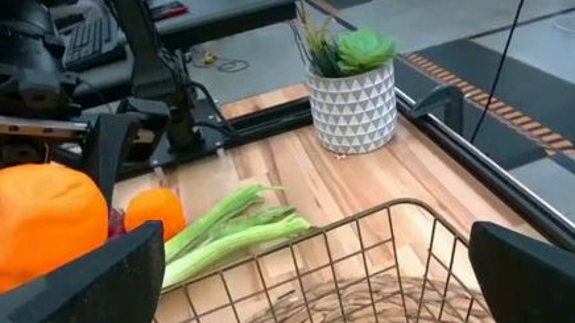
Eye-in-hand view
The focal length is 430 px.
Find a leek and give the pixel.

x=236, y=230

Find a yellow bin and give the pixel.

No yellow bin visible.

